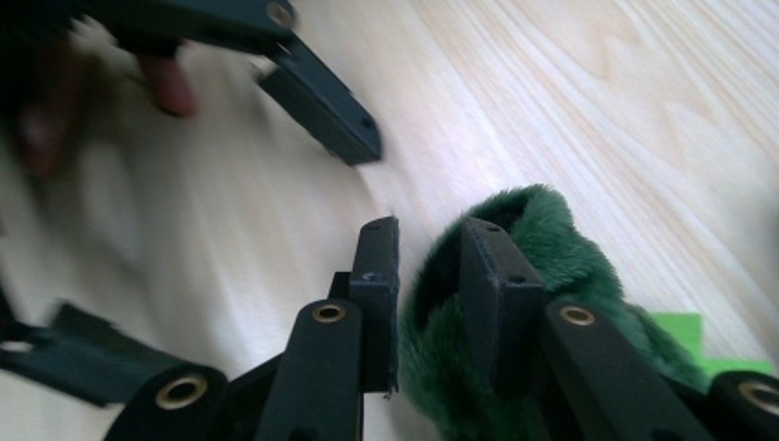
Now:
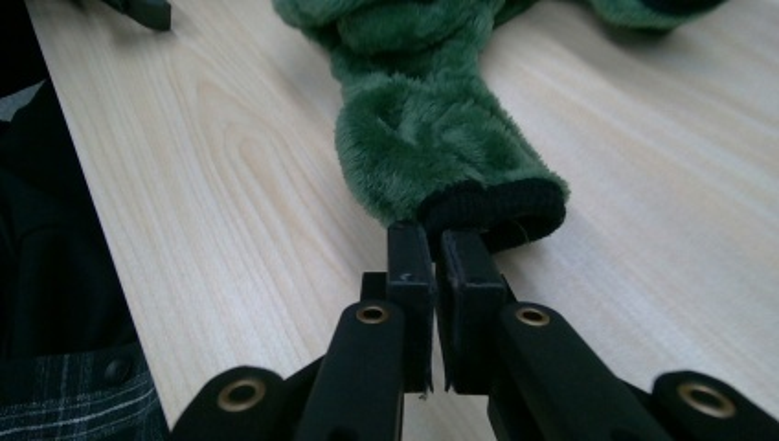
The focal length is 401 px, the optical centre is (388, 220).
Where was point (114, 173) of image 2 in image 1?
out of view
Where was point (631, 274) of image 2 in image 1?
out of view
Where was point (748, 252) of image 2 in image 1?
out of view
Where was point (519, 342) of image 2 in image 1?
on the gripper
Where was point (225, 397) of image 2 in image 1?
on the gripper
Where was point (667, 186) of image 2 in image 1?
out of view
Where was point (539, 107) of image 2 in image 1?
out of view
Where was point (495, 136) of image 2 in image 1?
out of view
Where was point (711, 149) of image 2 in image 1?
out of view
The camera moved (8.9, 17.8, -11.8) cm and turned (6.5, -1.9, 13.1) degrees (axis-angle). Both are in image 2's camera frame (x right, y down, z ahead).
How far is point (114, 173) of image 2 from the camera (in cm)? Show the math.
Same point in image 1: out of view, so can't triangulate
Estimated depth ≈ 18.6 cm
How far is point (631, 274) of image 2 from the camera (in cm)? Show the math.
Same point in image 1: out of view, so can't triangulate
Estimated depth ≈ 12.6 cm
